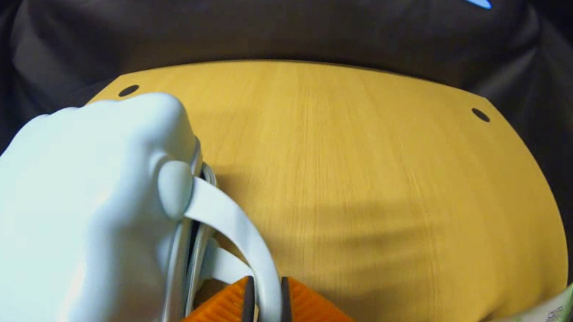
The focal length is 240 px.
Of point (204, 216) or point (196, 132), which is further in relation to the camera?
point (196, 132)

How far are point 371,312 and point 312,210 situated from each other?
0.449 ft

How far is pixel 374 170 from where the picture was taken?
0.281 metres

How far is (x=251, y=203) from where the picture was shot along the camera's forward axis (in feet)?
0.806

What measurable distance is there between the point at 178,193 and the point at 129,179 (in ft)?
0.100

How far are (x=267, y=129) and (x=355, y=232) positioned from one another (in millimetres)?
196

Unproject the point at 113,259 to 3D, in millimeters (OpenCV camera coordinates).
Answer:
(-84, 52, 81)

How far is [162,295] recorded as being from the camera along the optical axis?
0.329 ft

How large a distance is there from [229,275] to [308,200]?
131 mm

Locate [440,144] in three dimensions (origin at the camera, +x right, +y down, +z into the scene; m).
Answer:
(0.252, -0.040, 0.322)

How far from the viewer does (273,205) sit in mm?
245

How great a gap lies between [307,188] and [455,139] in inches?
11.85

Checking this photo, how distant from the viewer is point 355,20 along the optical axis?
40.5cm

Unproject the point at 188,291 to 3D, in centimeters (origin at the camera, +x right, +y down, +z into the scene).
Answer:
(-6.4, 9.7, 12.1)

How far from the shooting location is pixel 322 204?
24.7cm

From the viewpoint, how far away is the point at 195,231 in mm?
140

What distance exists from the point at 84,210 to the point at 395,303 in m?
0.264

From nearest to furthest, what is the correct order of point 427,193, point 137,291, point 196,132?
point 137,291, point 427,193, point 196,132

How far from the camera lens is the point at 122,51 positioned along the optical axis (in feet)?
1.491

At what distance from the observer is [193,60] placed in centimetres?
51.0

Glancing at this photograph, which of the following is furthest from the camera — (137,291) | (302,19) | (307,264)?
(302,19)

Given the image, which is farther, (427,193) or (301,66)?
(301,66)

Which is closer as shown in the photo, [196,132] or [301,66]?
[196,132]
